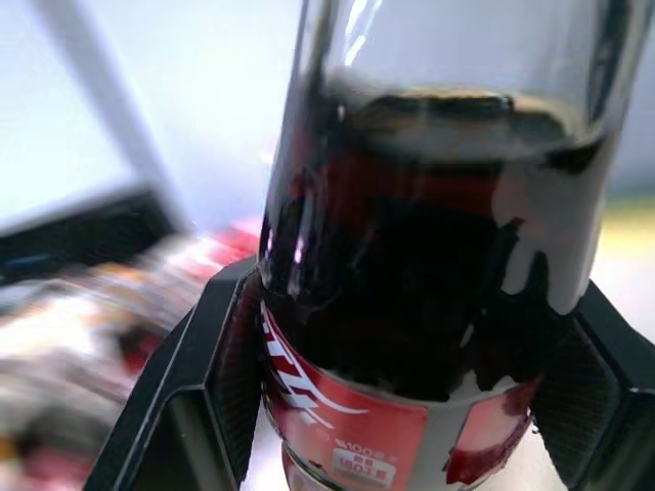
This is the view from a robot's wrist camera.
camera depth of the spot at pixel (230, 436) - 6.4 cm
more distant of the spot at pixel (199, 451) / the spot at pixel (75, 57) - The spot at pixel (75, 57)
the spot at pixel (54, 15) range from camera - 79.5 cm
depth at the spot at pixel (305, 454) - 6.9 cm
the spot at pixel (624, 374) depth value - 5.8 cm
